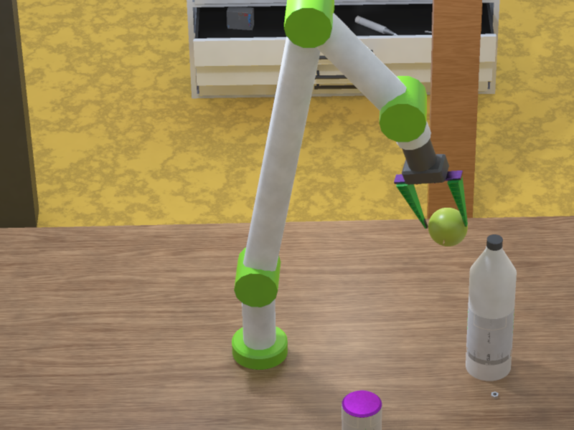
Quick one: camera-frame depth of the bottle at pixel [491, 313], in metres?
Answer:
Roughly 4.05 m
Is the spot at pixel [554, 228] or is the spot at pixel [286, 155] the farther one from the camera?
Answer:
The spot at pixel [554, 228]
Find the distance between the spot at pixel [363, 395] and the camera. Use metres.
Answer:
Roughly 3.96 m
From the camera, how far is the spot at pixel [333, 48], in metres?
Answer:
Roughly 3.75 m
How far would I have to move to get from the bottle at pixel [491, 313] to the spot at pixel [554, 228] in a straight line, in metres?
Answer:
Roughly 0.54 m
